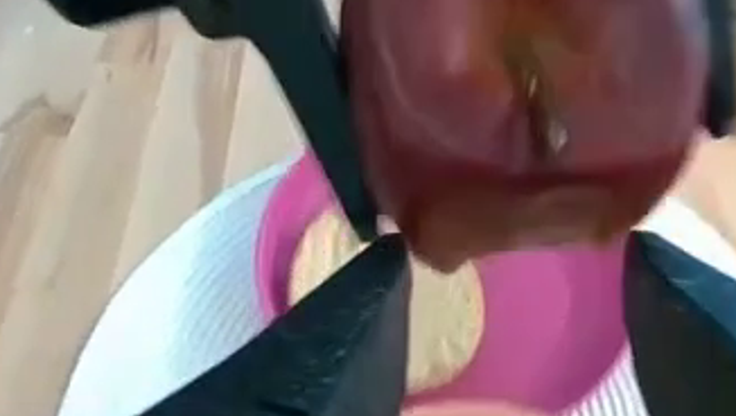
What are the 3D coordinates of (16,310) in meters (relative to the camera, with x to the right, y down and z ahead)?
(-0.163, 0.048, 0.378)

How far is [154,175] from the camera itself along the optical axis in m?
0.428

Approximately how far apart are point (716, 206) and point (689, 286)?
1.298 feet

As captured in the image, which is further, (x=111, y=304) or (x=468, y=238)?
(x=111, y=304)

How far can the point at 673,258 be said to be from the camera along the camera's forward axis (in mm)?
93

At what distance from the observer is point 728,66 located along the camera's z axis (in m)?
0.105

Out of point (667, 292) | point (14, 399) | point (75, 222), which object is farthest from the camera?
point (75, 222)

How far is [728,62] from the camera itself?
105 millimetres

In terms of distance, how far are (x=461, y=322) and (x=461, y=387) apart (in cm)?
3.0

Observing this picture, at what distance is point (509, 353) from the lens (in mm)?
366

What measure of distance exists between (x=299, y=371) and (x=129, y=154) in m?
0.390

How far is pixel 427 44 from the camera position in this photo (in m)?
0.100

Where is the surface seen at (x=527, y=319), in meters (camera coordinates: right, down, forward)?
(0.082, 0.057, 0.378)

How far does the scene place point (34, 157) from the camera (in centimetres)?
43.2

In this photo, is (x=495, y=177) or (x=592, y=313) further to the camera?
(x=592, y=313)

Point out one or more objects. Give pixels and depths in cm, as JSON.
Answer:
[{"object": "tan bagel", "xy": [439, 319], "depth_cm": 35.9}]

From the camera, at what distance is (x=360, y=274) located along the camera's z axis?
91mm

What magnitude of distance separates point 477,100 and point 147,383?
296 mm
